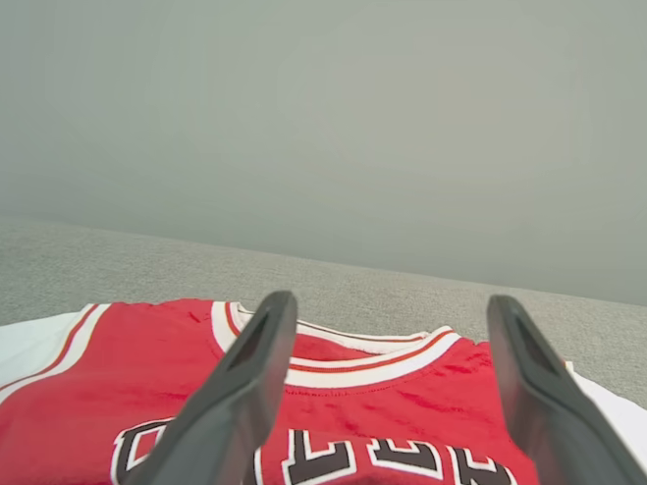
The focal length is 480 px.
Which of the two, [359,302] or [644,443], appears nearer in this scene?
[644,443]

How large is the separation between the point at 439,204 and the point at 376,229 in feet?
0.292

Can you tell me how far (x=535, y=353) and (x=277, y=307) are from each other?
51mm

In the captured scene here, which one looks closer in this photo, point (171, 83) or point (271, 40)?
point (271, 40)

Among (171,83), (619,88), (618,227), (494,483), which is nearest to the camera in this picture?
(494,483)

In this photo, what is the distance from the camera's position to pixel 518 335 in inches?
3.41

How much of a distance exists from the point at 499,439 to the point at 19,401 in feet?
0.770

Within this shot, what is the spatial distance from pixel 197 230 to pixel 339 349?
458mm

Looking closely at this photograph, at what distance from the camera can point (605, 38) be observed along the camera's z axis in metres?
0.464

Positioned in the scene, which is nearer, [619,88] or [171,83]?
[619,88]

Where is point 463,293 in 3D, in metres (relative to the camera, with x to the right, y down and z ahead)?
(0.119, 0.043, 0.399)

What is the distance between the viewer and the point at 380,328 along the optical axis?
33.5cm

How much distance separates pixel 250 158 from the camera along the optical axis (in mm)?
632

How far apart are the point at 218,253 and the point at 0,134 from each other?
0.492m

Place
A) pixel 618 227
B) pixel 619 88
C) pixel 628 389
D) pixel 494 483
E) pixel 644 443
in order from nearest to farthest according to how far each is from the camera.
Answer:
pixel 494 483 < pixel 644 443 < pixel 628 389 < pixel 619 88 < pixel 618 227

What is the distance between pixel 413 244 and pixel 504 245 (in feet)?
0.378

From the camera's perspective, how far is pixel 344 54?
1.784ft

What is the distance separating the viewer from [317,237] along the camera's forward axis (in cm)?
65.9

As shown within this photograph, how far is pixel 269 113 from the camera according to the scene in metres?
0.599

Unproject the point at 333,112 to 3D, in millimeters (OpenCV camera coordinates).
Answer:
(13, -153, 577)

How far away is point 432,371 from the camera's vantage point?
0.280 metres

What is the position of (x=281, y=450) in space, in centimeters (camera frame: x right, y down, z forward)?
(-1.6, 8.1, 18.6)

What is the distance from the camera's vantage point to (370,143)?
0.581 m
